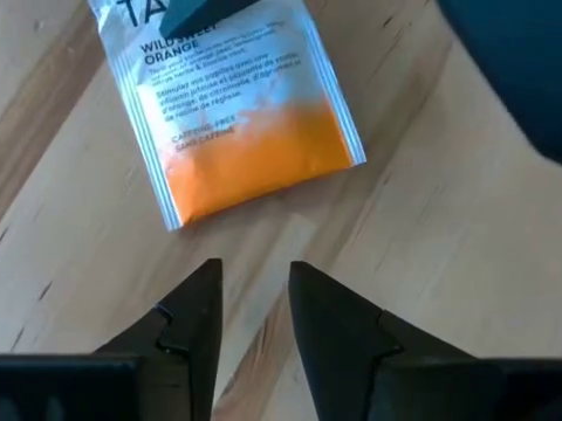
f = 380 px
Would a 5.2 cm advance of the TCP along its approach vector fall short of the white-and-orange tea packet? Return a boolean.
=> False
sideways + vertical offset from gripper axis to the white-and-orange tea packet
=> 0.7 cm to the left, 4.5 cm up.
